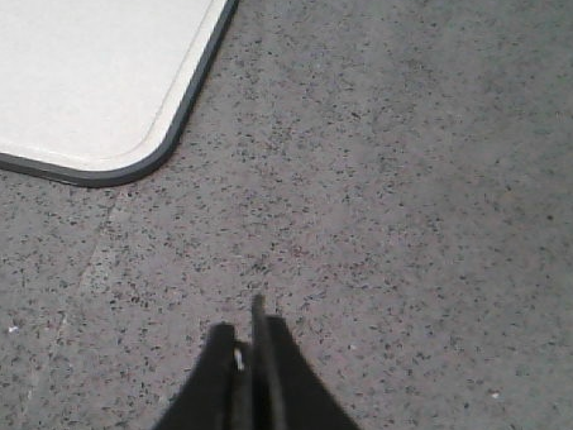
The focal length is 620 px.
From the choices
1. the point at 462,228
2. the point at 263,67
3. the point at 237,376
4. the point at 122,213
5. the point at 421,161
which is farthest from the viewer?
the point at 263,67

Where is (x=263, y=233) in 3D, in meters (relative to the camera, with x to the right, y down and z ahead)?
(-0.012, 0.010, 0.329)

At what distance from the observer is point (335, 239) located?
0.33 meters

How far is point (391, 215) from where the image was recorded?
346 millimetres

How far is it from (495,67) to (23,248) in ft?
1.08

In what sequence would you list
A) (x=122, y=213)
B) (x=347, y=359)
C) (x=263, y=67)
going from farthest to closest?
(x=263, y=67) > (x=122, y=213) > (x=347, y=359)

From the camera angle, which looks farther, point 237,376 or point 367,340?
point 367,340

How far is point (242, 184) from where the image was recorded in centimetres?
34.8

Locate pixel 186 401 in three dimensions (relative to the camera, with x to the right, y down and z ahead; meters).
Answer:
(-0.014, 0.025, 0.085)

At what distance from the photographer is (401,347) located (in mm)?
298

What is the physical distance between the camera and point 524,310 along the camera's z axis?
319 mm

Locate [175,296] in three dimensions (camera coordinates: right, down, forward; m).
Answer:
(-0.054, 0.039, 0.299)

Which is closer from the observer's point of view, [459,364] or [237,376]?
[237,376]

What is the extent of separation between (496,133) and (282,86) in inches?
5.35

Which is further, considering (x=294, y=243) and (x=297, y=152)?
(x=297, y=152)

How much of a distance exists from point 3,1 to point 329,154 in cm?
25.1

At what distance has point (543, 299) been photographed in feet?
1.07

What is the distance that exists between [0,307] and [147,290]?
0.222ft

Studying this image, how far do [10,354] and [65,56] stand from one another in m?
0.20

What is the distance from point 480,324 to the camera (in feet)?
1.02

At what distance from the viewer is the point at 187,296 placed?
29.9 cm

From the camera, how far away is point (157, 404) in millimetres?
266

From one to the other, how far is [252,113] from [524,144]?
167 mm
